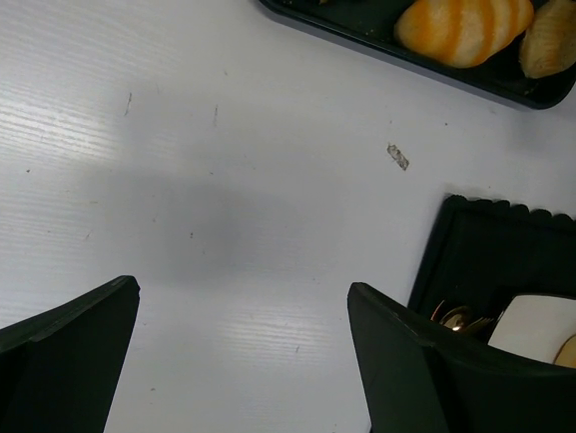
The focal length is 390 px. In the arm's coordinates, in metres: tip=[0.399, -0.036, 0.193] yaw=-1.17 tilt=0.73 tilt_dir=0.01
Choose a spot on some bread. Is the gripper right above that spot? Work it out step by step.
Bread: at (459, 34)
Where the gripper would land: (178, 218)
Offset right in the image ≈ 0.225 m
Offset up in the image ≈ 0.146 m
Image right, in the arm's axes = (cos(yaw), sin(yaw)) = (cos(-1.17), sin(-1.17)) = (0.390, -0.921)
Image up, in the arm's axes = (-sin(yaw), cos(yaw)) = (0.921, 0.390)
Move = offset right × image right + offset up × image up = 0.225 × (0.390, -0.921) + 0.146 × (0.921, 0.390) = (0.222, -0.150) m
Goal = tip + move = (0.399, -0.036) + (0.222, -0.150) = (0.621, -0.186) m
Distance to move = √(0.222² + (-0.150)²) = 0.268 m
Lined up (within 0.02 m)? 0.268 ≥ 0.02, so no
